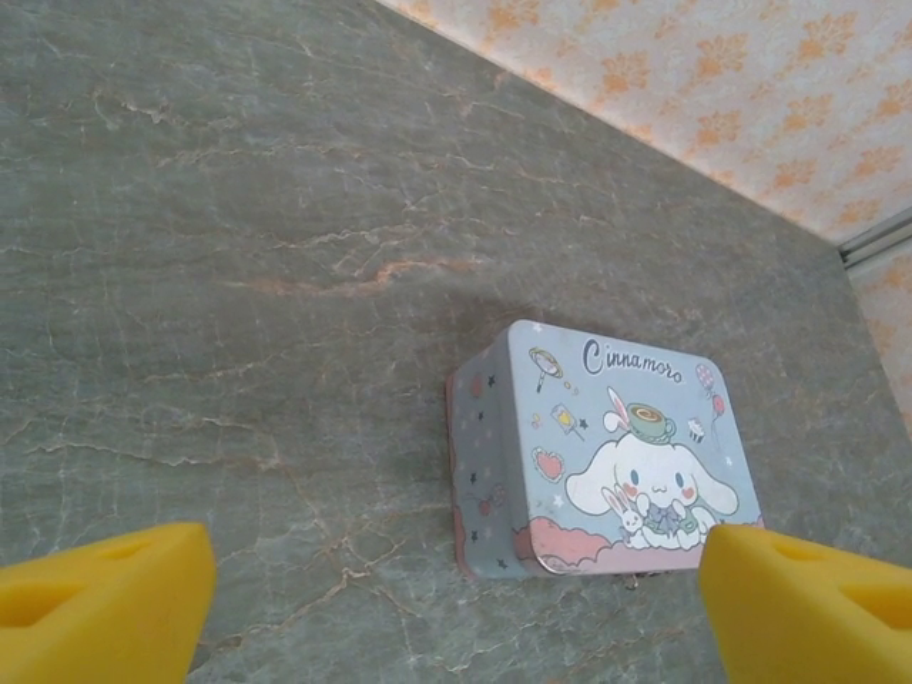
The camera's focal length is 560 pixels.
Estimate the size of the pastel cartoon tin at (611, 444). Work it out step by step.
Actual size ≈ 18.3 cm
Opposite edges: (450, 451), (739, 440)
Size in the image = √((739 - 450)² + (451 - 440)²) = 289 px
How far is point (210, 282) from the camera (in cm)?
30.5
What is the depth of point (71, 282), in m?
0.270
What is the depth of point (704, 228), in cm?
60.2
